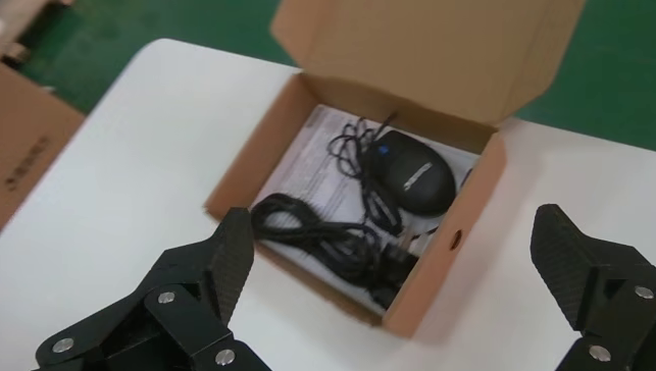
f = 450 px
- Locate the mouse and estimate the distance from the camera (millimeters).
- [415, 171], 387 mm
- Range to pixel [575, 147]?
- Approx. 362 mm.
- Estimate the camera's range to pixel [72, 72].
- Approx. 2454 mm.
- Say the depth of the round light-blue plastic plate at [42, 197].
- I can't answer that: there isn't a round light-blue plastic plate in the photo.
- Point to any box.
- [361, 200]
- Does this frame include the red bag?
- No.
